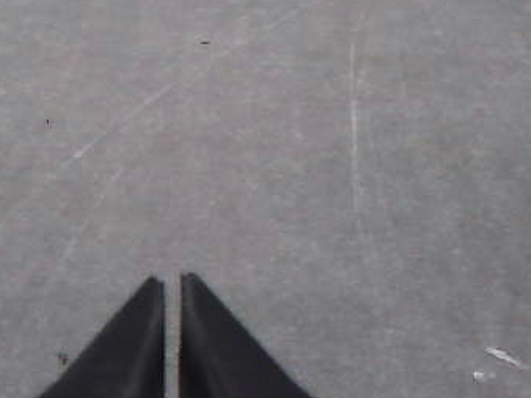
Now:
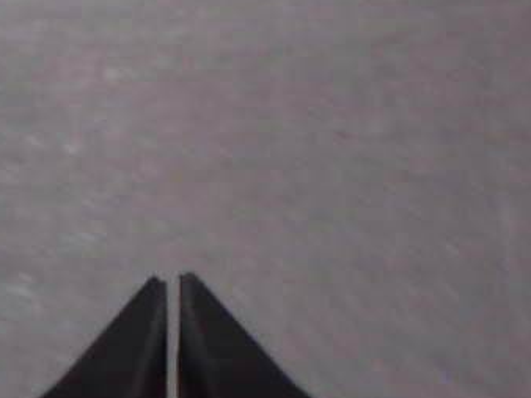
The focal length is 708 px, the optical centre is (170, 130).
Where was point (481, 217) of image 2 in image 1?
[331, 115]
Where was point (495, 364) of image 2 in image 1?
[332, 225]
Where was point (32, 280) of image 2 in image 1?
out of view
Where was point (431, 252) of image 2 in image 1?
[280, 136]
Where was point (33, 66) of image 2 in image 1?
out of view
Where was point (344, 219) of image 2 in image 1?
[198, 105]
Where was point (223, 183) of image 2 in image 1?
[76, 65]
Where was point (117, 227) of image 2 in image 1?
out of view
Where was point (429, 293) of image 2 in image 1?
[274, 167]
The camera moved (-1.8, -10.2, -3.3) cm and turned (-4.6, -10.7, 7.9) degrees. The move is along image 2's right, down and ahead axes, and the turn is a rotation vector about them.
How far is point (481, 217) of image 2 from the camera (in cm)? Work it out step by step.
Match in image 1: (331, 115)
Lens distortion: small
With the camera's turn undone = (331, 115) rotated by (4.6, 10.7, -7.9) degrees = (471, 22)
Disparity in y = 22 - 217 = -195 px
Pixels from centre = 22 - 130 = -108 px
Depth = (focal length × move down - pixels from centre × move ahead) / disparity = (708 × (-10.2) - (-108) × (-3.3)) / (-195) = (-7221.6 - 356.4) / (-195) = -7578 / (-195) = 38.9 cm
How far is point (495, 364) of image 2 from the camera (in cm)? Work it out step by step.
Match in image 1: (332, 225)
Lens distortion: small
With the camera's turn undone = (332, 225) rotated by (4.6, 10.7, -7.9) degrees = (486, 138)
Disparity in y = 138 - 364 = -226 px
Pixels from centre = 138 - 130 = 8 px
Depth = (focal length × move down - pixels from centre × move ahead) / disparity = (708 × (-10.2) - 8 × (-3.3)) / (-226) = (-7221.6 - (-26.4)) / (-226) = -7195.2 / (-226) = 31.8 cm
